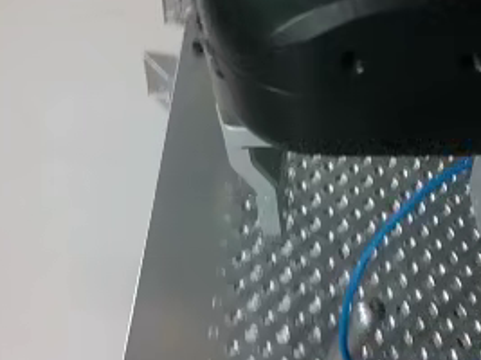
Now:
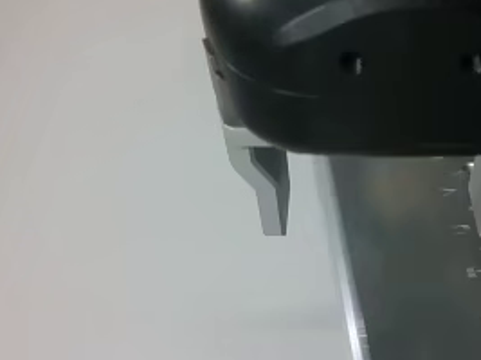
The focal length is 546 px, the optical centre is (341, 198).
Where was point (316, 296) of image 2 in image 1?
[110, 292]
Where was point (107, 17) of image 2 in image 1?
[39, 44]
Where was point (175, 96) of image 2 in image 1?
[69, 124]
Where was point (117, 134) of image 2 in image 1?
[19, 145]
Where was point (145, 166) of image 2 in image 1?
[30, 175]
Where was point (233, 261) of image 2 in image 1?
[66, 258]
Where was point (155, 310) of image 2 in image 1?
[6, 278]
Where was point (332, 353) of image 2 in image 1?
[106, 330]
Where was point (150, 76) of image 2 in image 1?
[56, 104]
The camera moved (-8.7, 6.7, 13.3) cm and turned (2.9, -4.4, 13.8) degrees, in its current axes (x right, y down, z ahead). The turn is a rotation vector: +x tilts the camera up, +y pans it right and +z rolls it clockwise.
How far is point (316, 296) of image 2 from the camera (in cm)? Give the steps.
In image 1: (110, 292)
Lens distortion: small
Without the rotation = (110, 292) rotated by (-2.9, 4.4, -13.8) degrees = (187, 364)
Shift in x = 187 - 316 = -129 px
Pixels from centre = 187 - 341 = -154 px
Depth = (focal length × move right - pixels from centre × move ahead) / shift = (546 × (-8.7) - (-154) × 13.3) / (-129) = (-4750.2 - (-2048.2)) / (-129) = -2702 / (-129) = 20.9 cm
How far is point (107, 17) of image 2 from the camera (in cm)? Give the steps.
In image 1: (39, 44)
Lens distortion: small
Without the rotation = (39, 44) rotated by (-2.9, 4.4, -13.8) degrees = (71, 146)
Shift in y = 146 - 17 = 129 px
Pixels from centre = 146 - 198 = -52 px
Depth = (focal length × move down - pixels from centre × move ahead) / shift = (546 × 6.7 - (-52) × 13.3) / 129 = (3658.2 - (-691.6)) / 129 = 4349.8 / 129 = 33.7 cm
